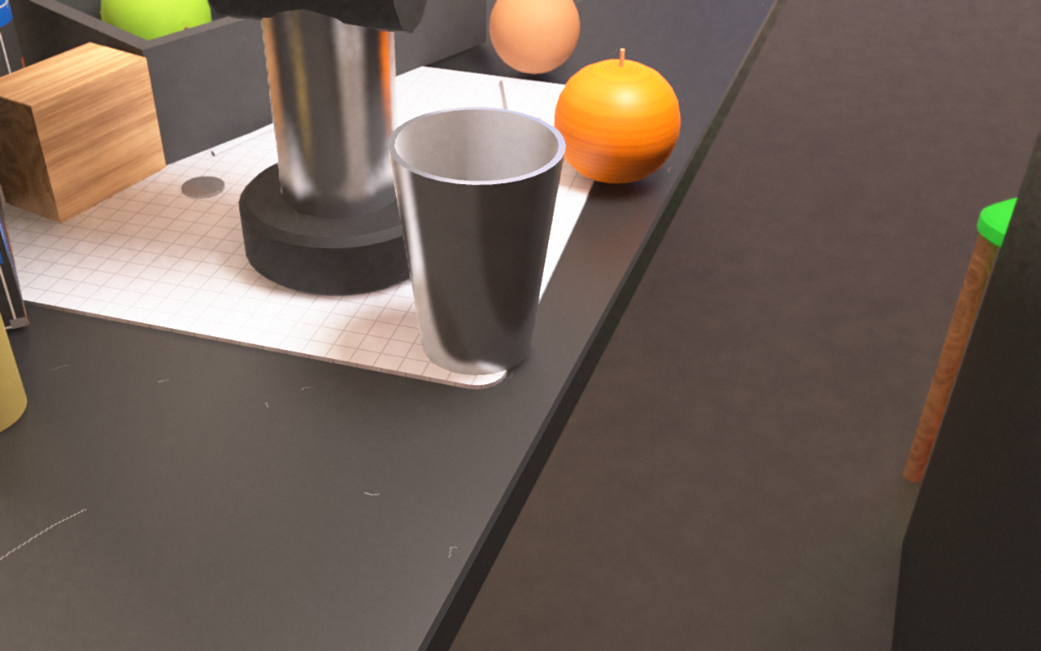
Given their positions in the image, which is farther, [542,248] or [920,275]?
[920,275]

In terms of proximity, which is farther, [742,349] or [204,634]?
[742,349]

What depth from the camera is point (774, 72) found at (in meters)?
2.989

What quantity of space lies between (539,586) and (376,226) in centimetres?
100.3

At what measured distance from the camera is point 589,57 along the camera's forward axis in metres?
0.836

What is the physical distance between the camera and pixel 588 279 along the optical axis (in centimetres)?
57.2

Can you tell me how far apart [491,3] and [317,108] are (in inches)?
18.39

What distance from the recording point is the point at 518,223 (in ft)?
1.461

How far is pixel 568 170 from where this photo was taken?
671 mm

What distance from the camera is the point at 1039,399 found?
840 millimetres

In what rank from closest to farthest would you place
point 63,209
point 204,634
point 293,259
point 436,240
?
point 204,634 → point 436,240 → point 293,259 → point 63,209

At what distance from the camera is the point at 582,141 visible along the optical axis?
2.037 feet

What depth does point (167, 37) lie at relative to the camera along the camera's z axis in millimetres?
635

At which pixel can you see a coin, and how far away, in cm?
(202, 187), 63.6 cm

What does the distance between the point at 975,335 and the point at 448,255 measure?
3.328 ft

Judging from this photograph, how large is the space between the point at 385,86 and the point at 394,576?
9.61 inches

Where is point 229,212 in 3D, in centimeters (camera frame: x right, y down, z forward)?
(-16.8, -6.5, 61.6)

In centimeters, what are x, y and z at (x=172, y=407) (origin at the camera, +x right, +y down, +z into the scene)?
(-15.6, 3.7, 47.7)
